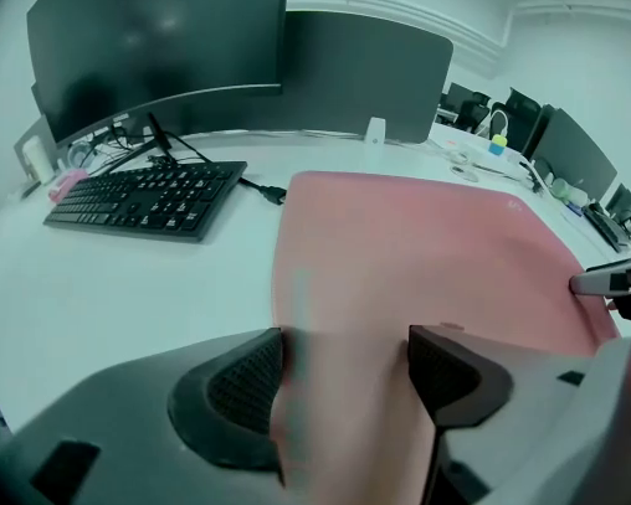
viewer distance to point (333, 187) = 22.6 cm.
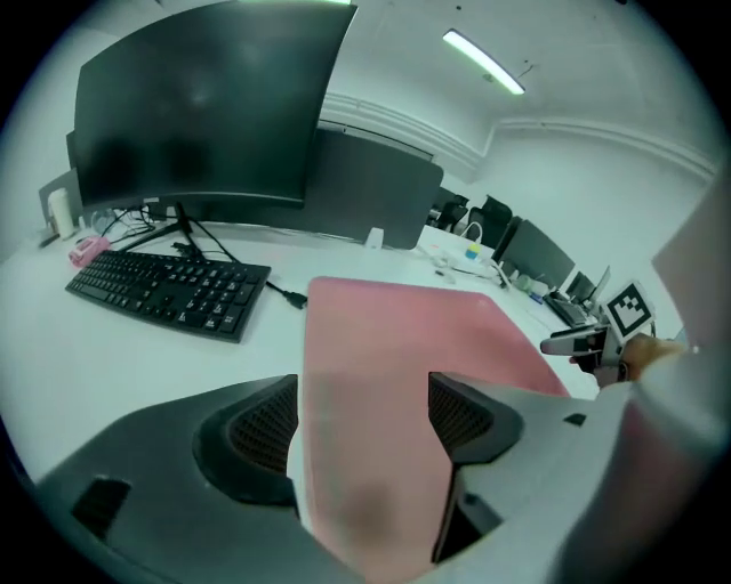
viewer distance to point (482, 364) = 21.7 cm.
